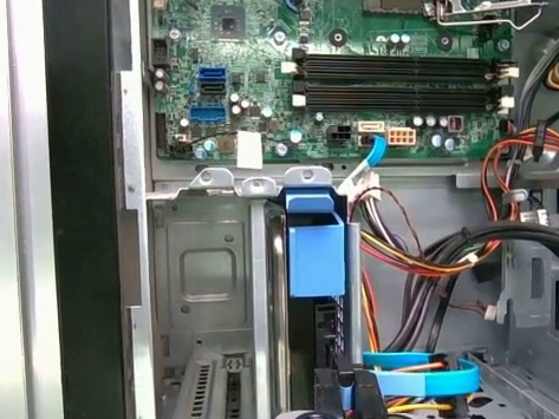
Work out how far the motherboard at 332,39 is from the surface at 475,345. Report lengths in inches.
around 10 inches
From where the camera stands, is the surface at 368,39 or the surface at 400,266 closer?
the surface at 400,266
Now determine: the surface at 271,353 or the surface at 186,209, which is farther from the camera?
the surface at 186,209
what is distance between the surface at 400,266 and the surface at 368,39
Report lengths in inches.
around 6 inches
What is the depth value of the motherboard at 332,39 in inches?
around 12 inches
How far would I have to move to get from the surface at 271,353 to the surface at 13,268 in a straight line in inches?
around 9 inches
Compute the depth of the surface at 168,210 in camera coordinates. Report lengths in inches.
around 13 inches
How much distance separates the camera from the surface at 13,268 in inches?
around 13 inches
